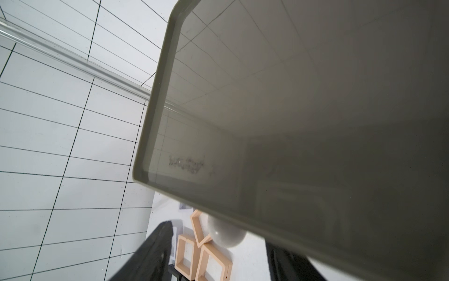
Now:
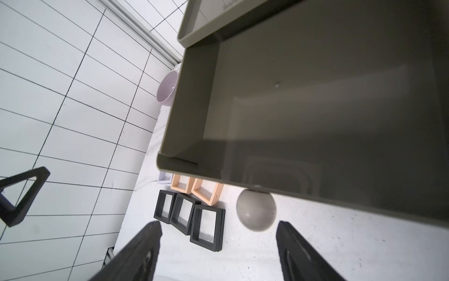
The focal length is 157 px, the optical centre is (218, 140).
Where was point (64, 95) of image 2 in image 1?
[62, 176]
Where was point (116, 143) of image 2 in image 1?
[119, 207]
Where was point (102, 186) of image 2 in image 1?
[109, 256]
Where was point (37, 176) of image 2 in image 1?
moved
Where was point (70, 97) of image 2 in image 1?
[68, 176]
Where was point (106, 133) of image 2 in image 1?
[108, 200]
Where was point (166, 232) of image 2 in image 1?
out of view
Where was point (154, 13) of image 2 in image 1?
[141, 72]
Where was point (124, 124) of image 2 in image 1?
[126, 186]
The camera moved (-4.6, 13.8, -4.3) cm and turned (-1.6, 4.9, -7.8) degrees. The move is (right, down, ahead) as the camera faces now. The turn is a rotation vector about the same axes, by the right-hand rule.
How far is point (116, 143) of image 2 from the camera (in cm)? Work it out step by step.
Match in image 1: (119, 207)
Lens distortion: small, but non-square pixels can throw off triangulation
Estimated depth: about 54.7 cm
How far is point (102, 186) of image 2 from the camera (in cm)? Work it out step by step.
Match in image 1: (109, 256)
Lens distortion: small, but non-square pixels can throw off triangulation
Estimated depth: about 52.1 cm
